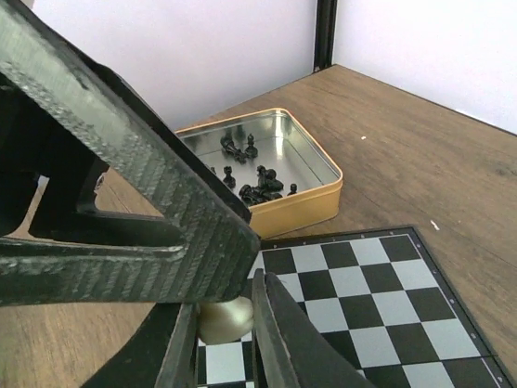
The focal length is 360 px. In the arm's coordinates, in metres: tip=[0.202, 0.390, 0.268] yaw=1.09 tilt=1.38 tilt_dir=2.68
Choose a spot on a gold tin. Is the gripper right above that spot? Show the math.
Gold tin: pixel (299, 198)
Going straight down, the gripper lands at: (224, 295)
Offset right in the picture: about 0.065 m
Offset up in the picture: about 0.244 m
Picture right, in the arm's axes = (cos(yaw), sin(yaw)) = (cos(1.09), sin(1.09)) = (0.462, 0.887)
Picture up, in the arm's axes = (-sin(yaw), cos(yaw)) = (-0.887, 0.462)
Move = offset right * picture right + offset up * picture up = 0.065 * (0.462, 0.887) + 0.244 * (-0.887, 0.462) = (-0.186, 0.170) m
New position = tip + move = (0.202, 0.390) + (-0.186, 0.170) = (0.016, 0.560) m
Length of the move = sqrt((-0.186)^2 + 0.170^2) = 0.252 m
Lined up (within 0.02 m)? 0.252 >= 0.02, so no
